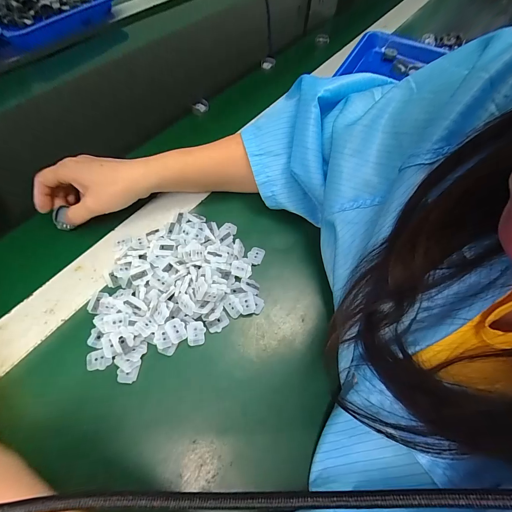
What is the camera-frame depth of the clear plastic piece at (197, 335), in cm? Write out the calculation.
Opposite edges: (195, 321), (195, 346)
Physical size parallel to the image plane ≈ 2.4 cm
Apparent size = 346 - 321 = 25 px
Focal length ≈ 280 px
Depth = focal length · physical size / apparent size = 280 · 2.4 / 25 = 26.9 cm
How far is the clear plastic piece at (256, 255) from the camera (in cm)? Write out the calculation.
Opposite edges: (255, 247), (255, 265)
Physical size parallel to the image plane ≈ 2.1 cm
Apparent size = 265 - 247 = 18 px
Depth = focal length · physical size / apparent size = 280 · 2.1 / 18 = 32.7 cm
